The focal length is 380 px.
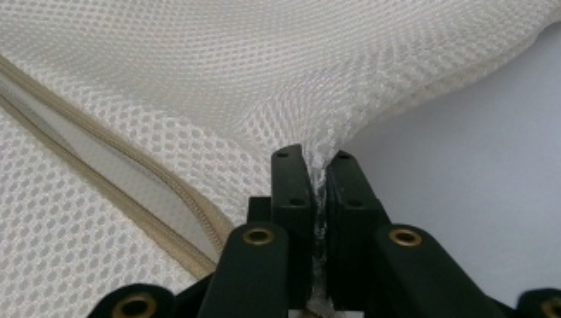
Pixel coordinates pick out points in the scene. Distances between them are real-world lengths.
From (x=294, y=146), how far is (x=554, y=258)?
0.11 meters

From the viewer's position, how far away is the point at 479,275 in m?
0.14

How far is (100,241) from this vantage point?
0.11m

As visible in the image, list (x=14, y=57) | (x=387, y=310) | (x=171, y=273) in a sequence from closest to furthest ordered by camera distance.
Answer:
(x=387, y=310) < (x=171, y=273) < (x=14, y=57)

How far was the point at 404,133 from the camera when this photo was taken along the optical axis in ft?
0.57

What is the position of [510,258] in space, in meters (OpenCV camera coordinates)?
(0.084, 0.036, 0.137)

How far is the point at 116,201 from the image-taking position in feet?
0.38

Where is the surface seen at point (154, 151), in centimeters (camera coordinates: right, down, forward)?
(-4.0, -0.2, 12.0)

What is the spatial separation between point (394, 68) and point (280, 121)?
0.136ft

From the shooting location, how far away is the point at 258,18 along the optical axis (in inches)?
7.85

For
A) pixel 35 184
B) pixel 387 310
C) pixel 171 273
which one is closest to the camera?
pixel 387 310

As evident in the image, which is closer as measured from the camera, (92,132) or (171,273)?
(171,273)

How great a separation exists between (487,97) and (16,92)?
8.31 inches

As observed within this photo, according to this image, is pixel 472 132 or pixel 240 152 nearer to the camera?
pixel 240 152

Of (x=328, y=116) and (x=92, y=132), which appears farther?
(x=92, y=132)

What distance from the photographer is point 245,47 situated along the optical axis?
0.619ft

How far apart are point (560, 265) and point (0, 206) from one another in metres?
0.20

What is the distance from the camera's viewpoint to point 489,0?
15.5 cm

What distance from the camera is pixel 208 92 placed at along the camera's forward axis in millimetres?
175

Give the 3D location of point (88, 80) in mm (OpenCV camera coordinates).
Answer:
(-79, -32, 154)

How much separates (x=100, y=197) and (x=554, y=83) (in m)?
0.20

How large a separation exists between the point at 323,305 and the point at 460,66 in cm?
8.5

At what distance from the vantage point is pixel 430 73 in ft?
0.38
